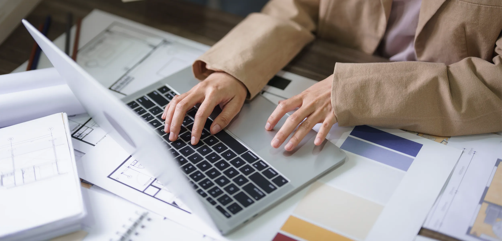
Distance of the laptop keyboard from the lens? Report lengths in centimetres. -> 70.9 centimeters
